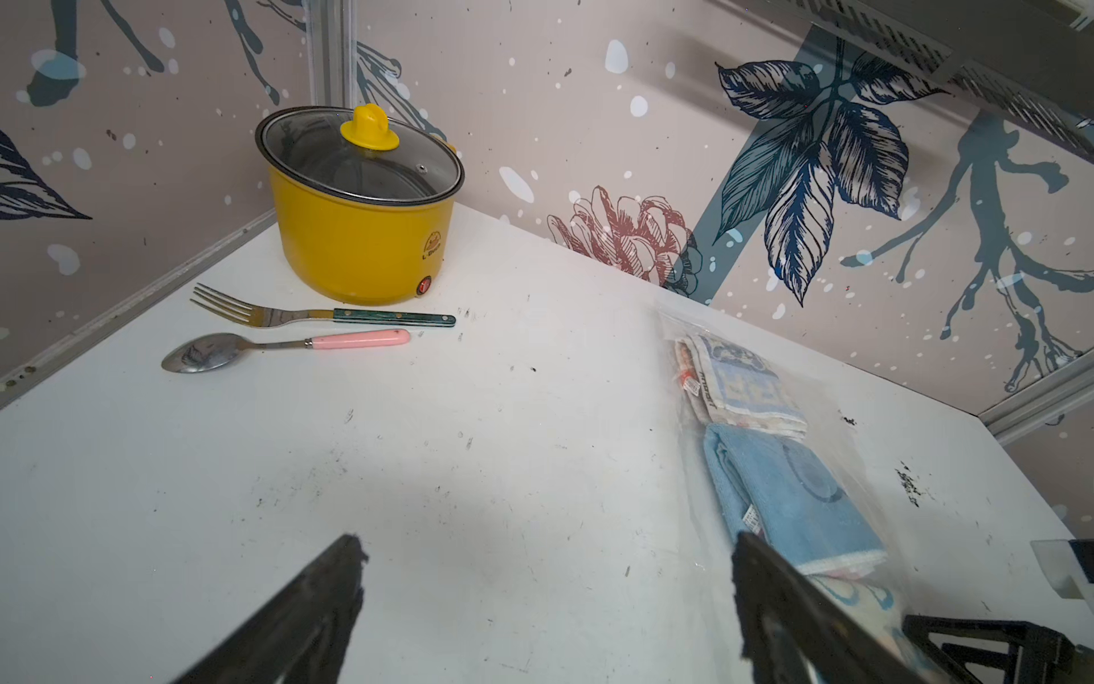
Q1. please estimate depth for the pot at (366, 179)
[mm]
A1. 316 mm

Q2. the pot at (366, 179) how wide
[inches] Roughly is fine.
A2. 7 in

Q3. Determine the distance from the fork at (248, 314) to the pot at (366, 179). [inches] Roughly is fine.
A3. 6 in

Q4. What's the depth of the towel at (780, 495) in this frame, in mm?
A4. 359 mm

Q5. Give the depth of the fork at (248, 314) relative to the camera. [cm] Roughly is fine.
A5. 34 cm

